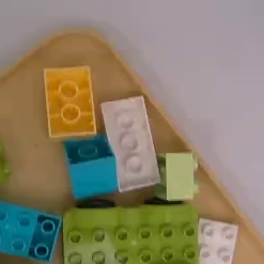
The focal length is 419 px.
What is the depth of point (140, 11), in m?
0.32
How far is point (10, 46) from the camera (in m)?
0.31
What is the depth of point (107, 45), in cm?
30.7
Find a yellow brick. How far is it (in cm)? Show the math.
Location: (69, 101)
Opposite edges: (67, 67), (73, 137)
Span in the image = √((73 − 67)² + (137 − 67)²) = 70 px
True span ≈ 5.1 cm
Depth = focal length × true span / span in the image = 419 × 5.1 / 70 = 30.5 cm
